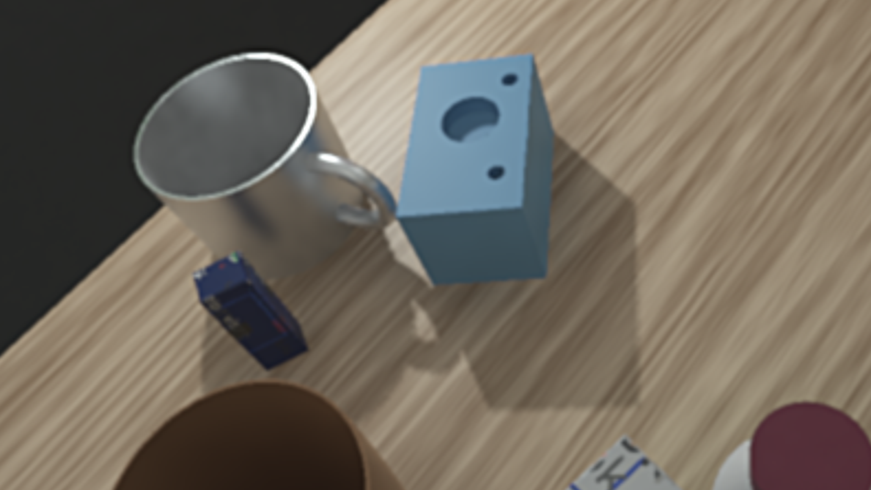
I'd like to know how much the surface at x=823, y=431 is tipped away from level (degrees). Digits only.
0

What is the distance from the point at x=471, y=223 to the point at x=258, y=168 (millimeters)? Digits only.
176

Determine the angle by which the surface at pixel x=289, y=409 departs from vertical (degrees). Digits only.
1

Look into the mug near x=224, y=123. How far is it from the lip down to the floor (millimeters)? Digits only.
72

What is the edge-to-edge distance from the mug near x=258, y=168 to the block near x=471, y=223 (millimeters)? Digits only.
9

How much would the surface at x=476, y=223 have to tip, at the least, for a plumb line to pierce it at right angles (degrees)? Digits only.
89

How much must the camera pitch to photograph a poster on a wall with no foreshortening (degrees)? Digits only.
52

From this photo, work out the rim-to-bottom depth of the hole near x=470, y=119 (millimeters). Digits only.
10

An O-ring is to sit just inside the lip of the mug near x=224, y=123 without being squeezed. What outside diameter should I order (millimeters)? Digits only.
90

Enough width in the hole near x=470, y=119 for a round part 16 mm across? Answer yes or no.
Yes

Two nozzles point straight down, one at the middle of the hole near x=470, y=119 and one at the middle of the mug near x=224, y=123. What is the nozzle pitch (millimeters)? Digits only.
119

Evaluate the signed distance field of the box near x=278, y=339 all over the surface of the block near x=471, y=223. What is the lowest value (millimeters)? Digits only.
68

